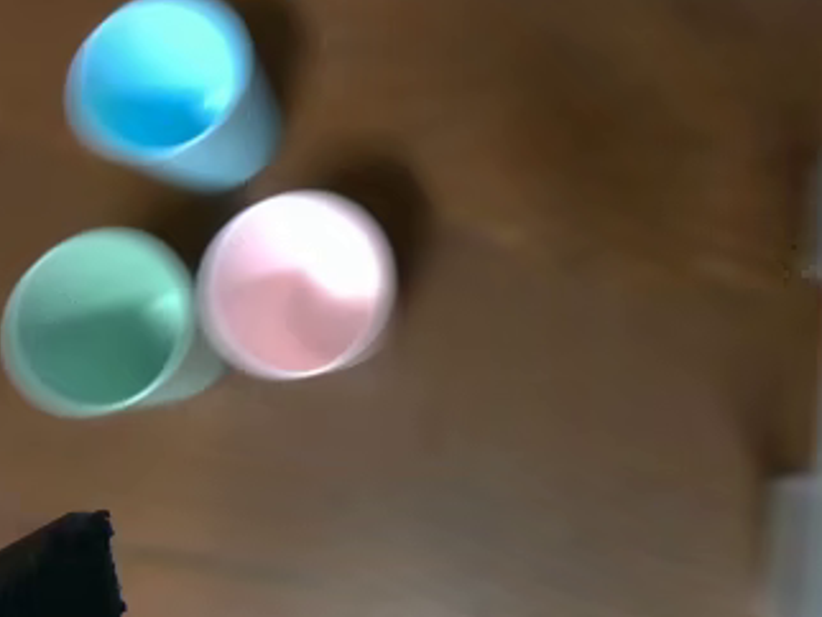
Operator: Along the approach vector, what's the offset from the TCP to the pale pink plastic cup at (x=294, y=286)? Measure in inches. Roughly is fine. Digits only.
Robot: 12
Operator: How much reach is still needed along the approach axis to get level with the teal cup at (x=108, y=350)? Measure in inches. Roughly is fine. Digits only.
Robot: 10
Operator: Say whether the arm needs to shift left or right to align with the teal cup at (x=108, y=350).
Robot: left
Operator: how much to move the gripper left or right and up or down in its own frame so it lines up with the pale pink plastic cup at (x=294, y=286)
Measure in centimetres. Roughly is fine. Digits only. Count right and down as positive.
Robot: -10, 13
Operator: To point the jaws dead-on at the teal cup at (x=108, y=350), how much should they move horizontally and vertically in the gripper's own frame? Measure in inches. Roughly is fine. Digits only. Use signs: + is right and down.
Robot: -7, 5
